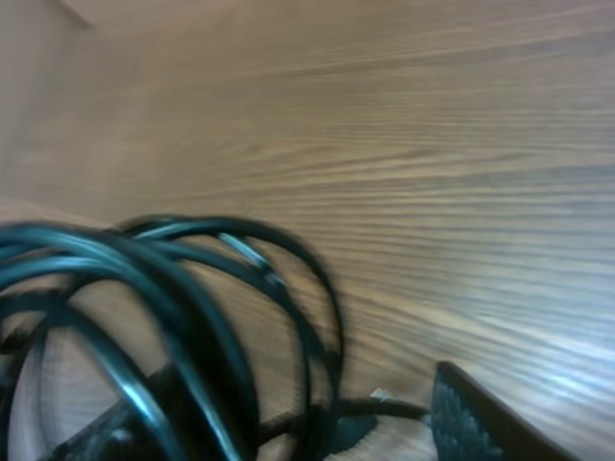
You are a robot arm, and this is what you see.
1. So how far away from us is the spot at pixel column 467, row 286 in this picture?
Its depth is about 10.9 in.
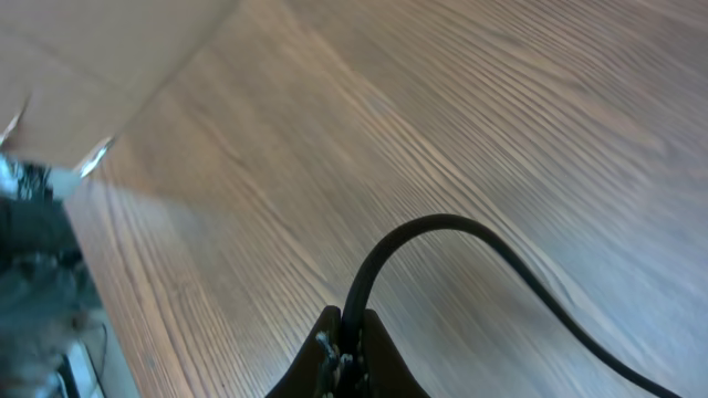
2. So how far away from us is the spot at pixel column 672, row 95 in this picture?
Its depth is about 11.1 in.
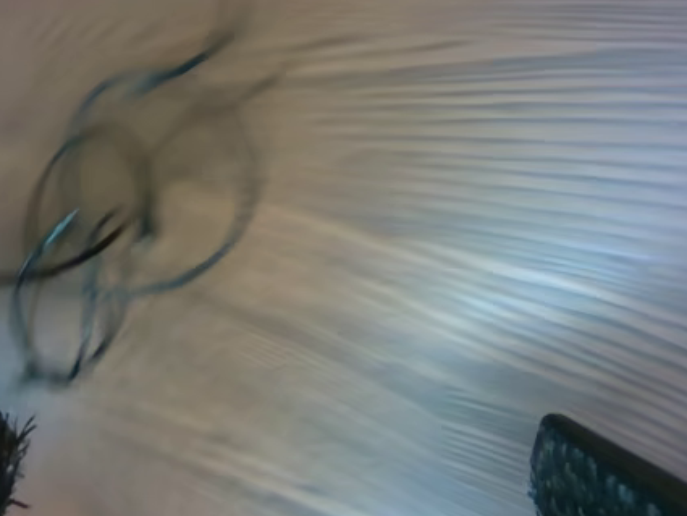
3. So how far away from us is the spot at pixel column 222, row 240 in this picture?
Its depth is about 14.6 in.
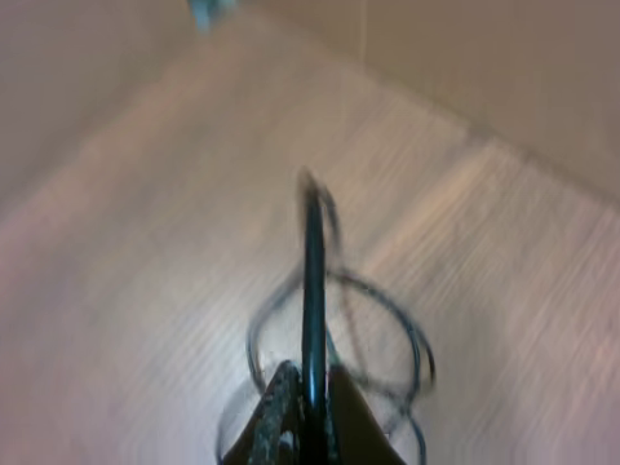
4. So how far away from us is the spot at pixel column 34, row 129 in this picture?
Its depth is about 18.6 in.
